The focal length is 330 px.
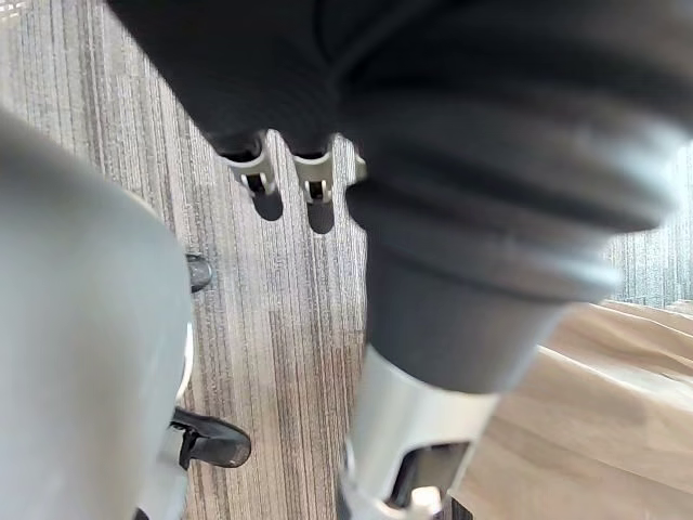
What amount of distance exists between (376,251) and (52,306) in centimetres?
12.8

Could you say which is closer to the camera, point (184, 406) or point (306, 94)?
point (306, 94)

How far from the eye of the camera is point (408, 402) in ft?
0.200

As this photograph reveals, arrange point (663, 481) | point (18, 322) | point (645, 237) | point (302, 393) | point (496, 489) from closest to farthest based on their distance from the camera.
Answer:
point (18, 322) < point (663, 481) < point (496, 489) < point (302, 393) < point (645, 237)

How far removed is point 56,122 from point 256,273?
347mm

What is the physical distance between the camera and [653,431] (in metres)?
0.288

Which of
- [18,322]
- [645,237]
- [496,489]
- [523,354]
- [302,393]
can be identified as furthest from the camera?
[645,237]

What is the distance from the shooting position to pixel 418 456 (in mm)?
63

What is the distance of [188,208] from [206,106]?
49.3 centimetres

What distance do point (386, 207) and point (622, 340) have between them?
0.431 metres

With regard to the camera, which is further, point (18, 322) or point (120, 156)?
point (120, 156)

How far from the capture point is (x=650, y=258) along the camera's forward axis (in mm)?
929

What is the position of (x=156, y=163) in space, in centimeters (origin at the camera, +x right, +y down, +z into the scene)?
(-30.6, -16.5, 50.4)

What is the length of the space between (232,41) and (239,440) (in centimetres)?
61.0

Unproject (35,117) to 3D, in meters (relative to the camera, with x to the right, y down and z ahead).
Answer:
(-0.449, -0.214, 0.454)

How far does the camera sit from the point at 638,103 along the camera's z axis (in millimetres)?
45

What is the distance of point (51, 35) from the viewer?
458 millimetres

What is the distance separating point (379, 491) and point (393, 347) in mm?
33

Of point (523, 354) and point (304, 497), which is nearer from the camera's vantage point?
point (523, 354)

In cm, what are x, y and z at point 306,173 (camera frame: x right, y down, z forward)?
(-2.3, -4.5, 15.4)

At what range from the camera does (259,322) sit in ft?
1.875

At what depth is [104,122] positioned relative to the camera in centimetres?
48.1

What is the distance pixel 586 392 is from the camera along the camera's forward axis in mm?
335
